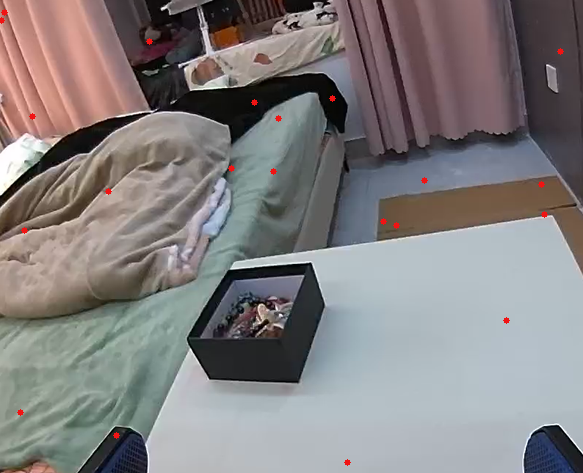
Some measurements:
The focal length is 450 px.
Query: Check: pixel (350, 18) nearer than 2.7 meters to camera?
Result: yep
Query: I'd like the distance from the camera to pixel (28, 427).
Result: 0.482 meters
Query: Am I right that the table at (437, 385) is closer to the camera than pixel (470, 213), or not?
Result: yep
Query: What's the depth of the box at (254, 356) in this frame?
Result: 0.414 meters
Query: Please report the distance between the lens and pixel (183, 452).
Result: 0.379 meters
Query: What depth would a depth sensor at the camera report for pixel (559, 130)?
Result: 1.361 meters
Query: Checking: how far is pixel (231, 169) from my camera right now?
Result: 1.058 meters
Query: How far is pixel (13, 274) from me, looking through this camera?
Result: 0.807 meters
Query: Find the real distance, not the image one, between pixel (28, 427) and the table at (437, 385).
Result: 0.505 meters
